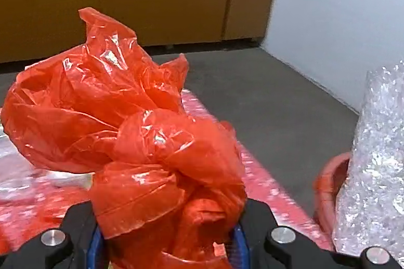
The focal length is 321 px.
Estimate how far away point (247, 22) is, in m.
2.036
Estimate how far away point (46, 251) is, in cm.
6.8
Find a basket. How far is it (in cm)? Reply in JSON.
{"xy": [332, 174], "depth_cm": 38.6}
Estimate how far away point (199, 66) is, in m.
1.816
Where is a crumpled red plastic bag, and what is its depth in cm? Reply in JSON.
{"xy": [140, 153], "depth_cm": 8.4}
